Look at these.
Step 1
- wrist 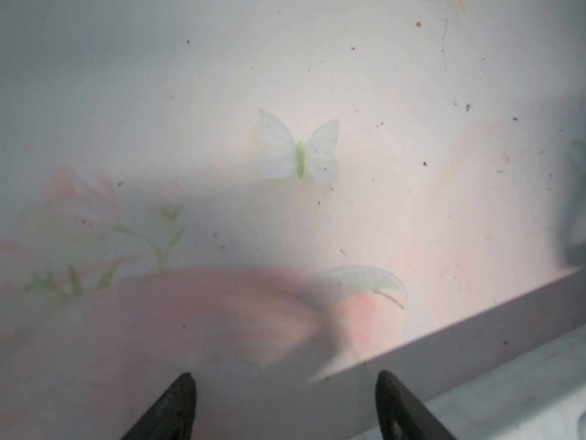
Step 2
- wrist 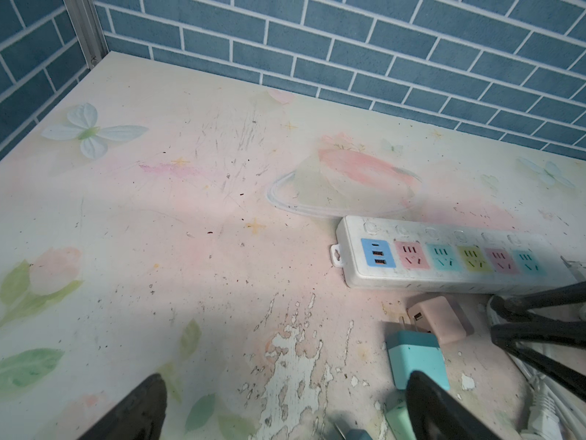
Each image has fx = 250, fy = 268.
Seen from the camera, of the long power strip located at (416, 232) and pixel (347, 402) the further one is the long power strip located at (416, 232).
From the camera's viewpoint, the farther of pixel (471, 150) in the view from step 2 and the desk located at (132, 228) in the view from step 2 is pixel (471, 150) in the view from step 2.
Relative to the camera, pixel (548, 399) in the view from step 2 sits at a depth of 24 cm.
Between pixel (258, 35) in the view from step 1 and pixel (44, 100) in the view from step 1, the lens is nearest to pixel (44, 100) in the view from step 1.
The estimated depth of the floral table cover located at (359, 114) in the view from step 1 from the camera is 13 cm.
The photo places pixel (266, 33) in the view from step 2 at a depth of 46 cm.
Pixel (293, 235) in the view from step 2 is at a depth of 30 cm.
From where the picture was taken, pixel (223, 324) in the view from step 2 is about 22 cm away.
